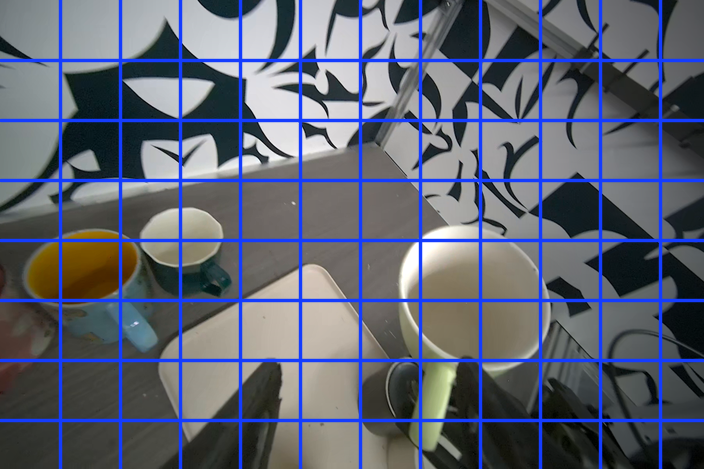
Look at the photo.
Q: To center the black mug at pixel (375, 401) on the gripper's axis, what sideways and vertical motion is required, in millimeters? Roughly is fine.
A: Right 15 mm / down 278 mm.
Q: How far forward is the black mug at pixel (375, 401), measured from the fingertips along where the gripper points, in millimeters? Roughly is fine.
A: 158 mm.
